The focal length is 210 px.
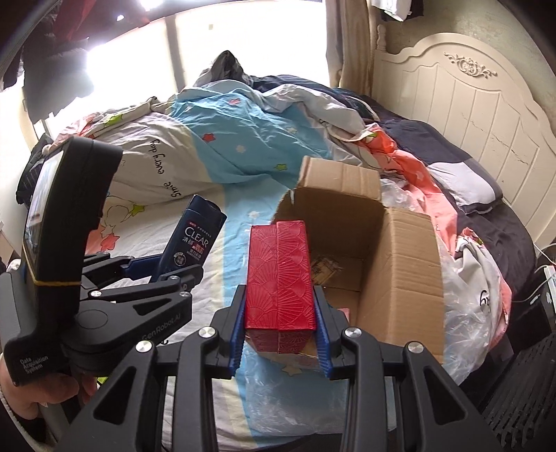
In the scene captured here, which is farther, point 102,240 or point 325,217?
point 102,240

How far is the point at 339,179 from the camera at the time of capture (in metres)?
0.343

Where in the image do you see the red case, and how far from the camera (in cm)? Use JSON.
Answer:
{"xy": [280, 278], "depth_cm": 11.0}

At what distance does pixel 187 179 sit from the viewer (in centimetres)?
56.1

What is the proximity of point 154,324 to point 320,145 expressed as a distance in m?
0.625

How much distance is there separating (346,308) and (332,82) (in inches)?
55.25

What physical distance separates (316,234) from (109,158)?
37.7 centimetres

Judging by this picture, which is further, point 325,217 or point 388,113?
point 388,113

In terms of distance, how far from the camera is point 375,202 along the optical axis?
1.052ft

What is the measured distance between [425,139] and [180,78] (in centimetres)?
140.9

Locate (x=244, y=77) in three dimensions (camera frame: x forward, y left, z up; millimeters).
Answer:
(655, 135, 630)

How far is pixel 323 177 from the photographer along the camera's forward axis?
1.143ft

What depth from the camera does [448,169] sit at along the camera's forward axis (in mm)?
591

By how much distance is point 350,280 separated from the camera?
0.399 metres

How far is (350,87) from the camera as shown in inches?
45.02

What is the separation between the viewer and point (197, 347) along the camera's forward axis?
66mm

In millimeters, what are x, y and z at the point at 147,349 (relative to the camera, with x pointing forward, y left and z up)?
(60, 48, -41)

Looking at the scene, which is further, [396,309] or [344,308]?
[344,308]
